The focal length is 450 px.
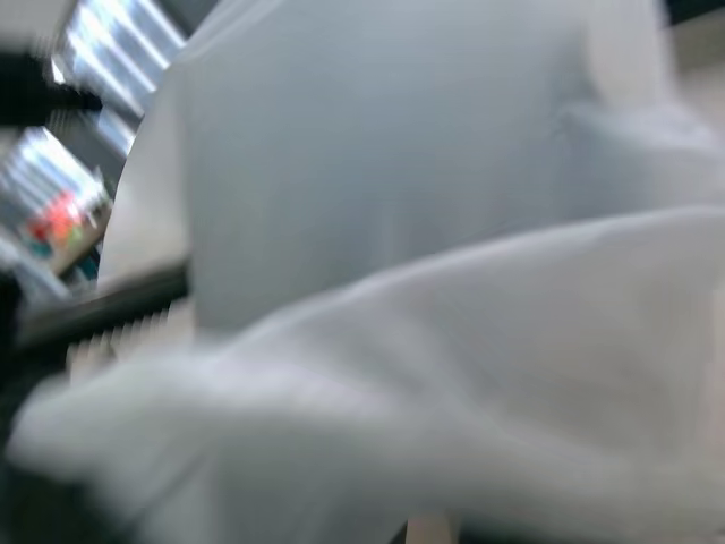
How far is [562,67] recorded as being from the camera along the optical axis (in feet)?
0.21

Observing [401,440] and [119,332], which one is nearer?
[401,440]

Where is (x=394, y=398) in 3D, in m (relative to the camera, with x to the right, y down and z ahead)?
(0.007, 0.019, 0.071)

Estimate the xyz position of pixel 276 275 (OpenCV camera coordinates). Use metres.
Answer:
(-0.018, 0.000, 0.110)

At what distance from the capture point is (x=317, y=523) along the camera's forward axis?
68 mm

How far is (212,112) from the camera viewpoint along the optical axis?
117mm

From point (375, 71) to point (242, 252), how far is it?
53 mm

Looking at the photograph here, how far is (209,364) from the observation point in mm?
74

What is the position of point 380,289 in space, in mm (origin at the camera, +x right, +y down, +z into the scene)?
(5, 3, 77)

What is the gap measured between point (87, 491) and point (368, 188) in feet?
0.24

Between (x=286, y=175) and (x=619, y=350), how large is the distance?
0.08 metres

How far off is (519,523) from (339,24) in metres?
0.11

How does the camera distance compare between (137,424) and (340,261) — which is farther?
(340,261)

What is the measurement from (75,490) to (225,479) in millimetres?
21

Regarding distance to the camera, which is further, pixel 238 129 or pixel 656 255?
pixel 238 129

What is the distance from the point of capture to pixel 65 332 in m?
0.09

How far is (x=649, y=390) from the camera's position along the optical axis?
7.0 centimetres

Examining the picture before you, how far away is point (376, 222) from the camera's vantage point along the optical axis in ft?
0.33

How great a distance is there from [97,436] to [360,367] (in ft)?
0.13

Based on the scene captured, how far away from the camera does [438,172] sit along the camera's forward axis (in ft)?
0.31

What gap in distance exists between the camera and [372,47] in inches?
4.03
